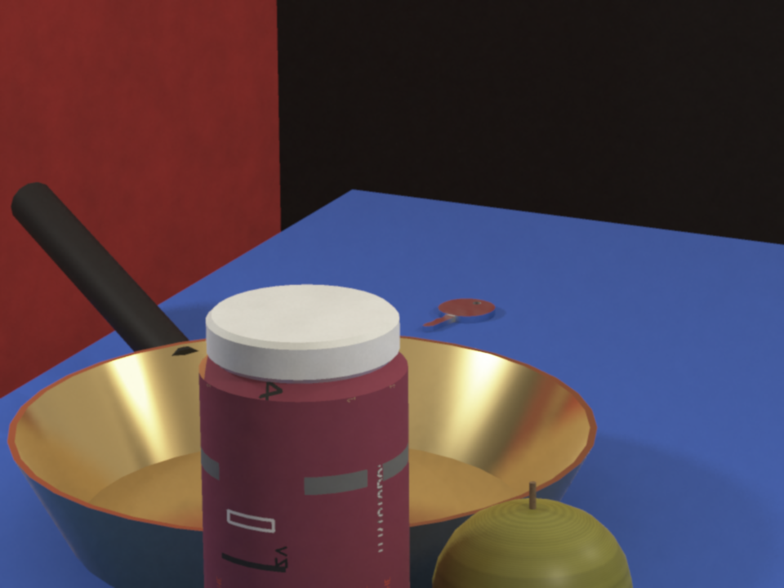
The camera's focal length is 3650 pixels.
depth of the key seen at (461, 313)
1. 5.8 feet
2. 9.6 feet
3. 2.1 feet
4. 3.4 feet
Answer: 1. 5.8 feet
How far away from the viewer does the spot at (269, 358) sit?
1. 6.6 feet
2. 4.1 feet
Answer: 2. 4.1 feet
At what distance from the camera does the jar seen at (305, 441) appear?
1. 2.1 feet
2. 4.1 feet
Answer: 2. 4.1 feet
